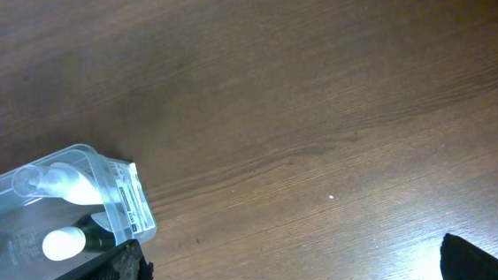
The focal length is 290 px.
### how far in front of the tool tip is the white cap at <65, 239>, along the approach
I need it in metres.
0.148

### how far sideways is the white cap at <65, 239> from the tool tip
I need it in metres. Count left as positive.
+0.215

